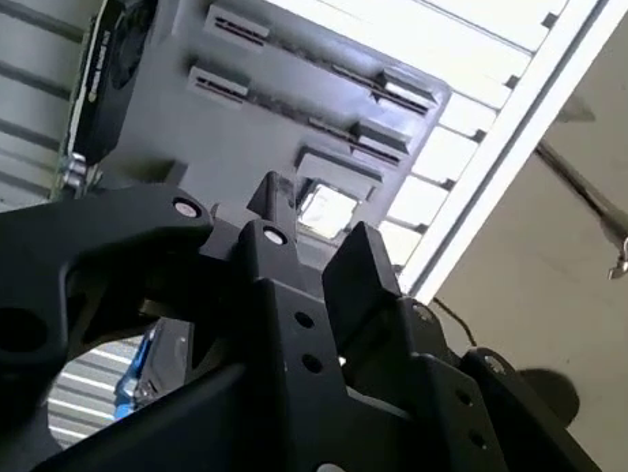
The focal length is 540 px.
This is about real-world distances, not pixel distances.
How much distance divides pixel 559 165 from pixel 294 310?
0.641m

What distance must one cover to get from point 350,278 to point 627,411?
75.28 inches

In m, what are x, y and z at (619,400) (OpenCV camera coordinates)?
(0.937, 0.505, 1.669)

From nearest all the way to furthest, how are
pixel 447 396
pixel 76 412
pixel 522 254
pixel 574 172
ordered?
pixel 447 396
pixel 76 412
pixel 574 172
pixel 522 254

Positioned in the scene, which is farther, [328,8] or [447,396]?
[328,8]

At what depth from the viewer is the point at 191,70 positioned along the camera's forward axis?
1.028ft

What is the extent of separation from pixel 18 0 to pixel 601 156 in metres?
1.260

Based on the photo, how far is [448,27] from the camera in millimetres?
332

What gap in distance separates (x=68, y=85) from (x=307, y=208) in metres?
0.176

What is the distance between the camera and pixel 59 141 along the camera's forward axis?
364 millimetres

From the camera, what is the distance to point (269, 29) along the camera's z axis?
310 millimetres

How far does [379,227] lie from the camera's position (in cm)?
40.3

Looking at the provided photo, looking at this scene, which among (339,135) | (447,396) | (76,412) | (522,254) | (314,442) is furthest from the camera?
(522,254)

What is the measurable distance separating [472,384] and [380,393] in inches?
0.67

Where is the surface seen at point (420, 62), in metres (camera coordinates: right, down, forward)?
(0.067, -0.109, 0.342)

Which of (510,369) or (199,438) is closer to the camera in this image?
(199,438)

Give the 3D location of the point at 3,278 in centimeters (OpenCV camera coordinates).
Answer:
(-4.0, 0.6, 6.8)

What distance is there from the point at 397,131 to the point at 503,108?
0.237ft

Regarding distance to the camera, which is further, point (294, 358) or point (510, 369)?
point (510, 369)

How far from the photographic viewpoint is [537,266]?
1.404m

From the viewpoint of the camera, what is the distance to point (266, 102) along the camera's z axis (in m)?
0.344

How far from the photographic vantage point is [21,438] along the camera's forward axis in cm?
6.2

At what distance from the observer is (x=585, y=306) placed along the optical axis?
1476 millimetres
